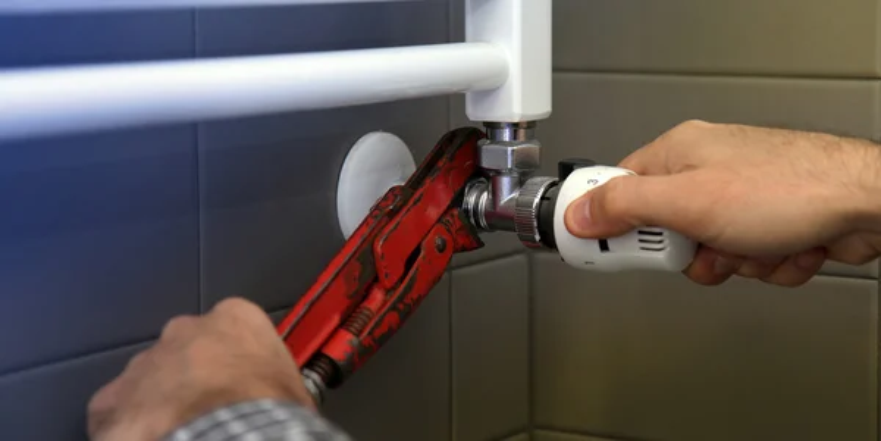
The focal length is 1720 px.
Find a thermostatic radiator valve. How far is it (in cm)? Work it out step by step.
Pixel: (549, 208)
Edge pixels: (473, 181), (684, 266)
Apparent size = √((684 − 473)² + (266 − 181)²) = 227 px
Real size ≈ 11.4 cm
Depth = focal length × real size ÷ apparent size = 1720 × 11.4 ÷ 227 = 86.4 cm
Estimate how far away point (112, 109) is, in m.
0.709
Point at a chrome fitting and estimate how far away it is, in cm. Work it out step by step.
Pixel: (507, 169)
Edge pixels: (494, 230), (517, 122)
Apparent size = √((517 − 494)² + (230 − 122)²) = 110 px
Real size ≈ 5.7 cm
Depth = focal length × real size ÷ apparent size = 1720 × 5.7 ÷ 110 = 89.1 cm
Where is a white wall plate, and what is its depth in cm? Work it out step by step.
Pixel: (370, 177)
Edge pixels: (339, 228), (397, 137)
Apparent size = √((397 − 339)² + (228 − 137)²) = 108 px
Real size ≈ 6.0 cm
Depth = focal length × real size ÷ apparent size = 1720 × 6.0 ÷ 108 = 95.6 cm
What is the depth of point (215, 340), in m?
0.734
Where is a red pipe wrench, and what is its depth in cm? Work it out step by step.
Pixel: (383, 266)
Edge pixels: (304, 375), (480, 131)
Apparent size = √((480 − 304)² + (375 − 131)²) = 301 px
Real size ≈ 15.3 cm
Depth = focal length × real size ÷ apparent size = 1720 × 15.3 ÷ 301 = 87.4 cm
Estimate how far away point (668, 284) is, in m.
1.060
